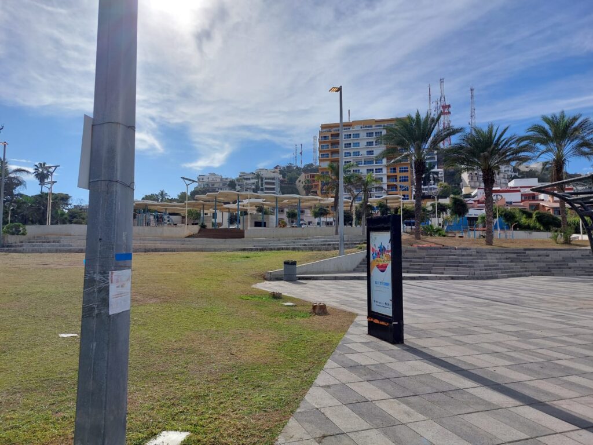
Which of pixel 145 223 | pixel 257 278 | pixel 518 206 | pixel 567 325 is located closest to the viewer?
pixel 567 325

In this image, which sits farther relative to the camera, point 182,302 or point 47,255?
point 47,255

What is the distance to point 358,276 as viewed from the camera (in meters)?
17.5

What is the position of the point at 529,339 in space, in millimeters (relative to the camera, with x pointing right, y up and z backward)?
(4267, -2136, -6949)

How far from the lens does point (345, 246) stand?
2805 cm

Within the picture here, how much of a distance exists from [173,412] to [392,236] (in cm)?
433

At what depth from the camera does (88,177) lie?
266 centimetres

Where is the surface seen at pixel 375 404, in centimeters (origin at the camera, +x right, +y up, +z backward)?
(84, -192, -402)

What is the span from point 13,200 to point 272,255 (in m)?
62.0

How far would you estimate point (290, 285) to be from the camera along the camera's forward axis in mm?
14789

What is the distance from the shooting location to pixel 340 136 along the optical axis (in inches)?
859

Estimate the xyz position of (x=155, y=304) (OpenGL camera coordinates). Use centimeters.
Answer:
(-324, -189, -873)

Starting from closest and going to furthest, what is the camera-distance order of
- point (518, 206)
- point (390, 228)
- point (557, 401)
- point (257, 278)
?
point (557, 401)
point (390, 228)
point (257, 278)
point (518, 206)

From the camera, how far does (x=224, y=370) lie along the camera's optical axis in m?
4.75

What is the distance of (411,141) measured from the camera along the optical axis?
91.1ft

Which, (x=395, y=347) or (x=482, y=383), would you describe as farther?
(x=395, y=347)

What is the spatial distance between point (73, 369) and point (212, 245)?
2658cm

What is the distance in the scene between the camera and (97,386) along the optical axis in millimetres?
2535

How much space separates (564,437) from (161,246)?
28.9 metres

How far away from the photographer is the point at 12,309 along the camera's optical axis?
25.4 feet

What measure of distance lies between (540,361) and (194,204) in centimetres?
4812

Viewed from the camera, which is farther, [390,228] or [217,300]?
[217,300]

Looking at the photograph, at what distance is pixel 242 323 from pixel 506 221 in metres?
43.8
